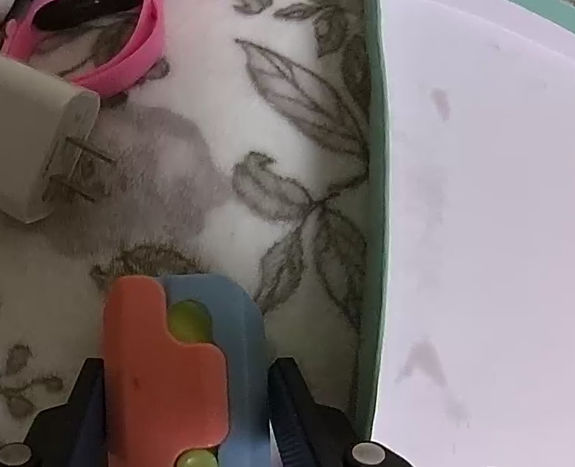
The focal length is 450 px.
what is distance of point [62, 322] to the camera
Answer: The camera is 11.6 centimeters from point [62, 322].
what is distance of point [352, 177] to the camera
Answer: The camera is 14.8 centimeters from point [352, 177].
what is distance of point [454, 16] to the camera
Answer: The camera is 18.0 centimeters from point [454, 16].
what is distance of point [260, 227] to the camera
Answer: The camera is 13.6 centimeters from point [260, 227].
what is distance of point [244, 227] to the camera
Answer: The camera is 13.6 centimeters from point [244, 227].
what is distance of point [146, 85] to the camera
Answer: The camera is 14.4 centimeters from point [146, 85].
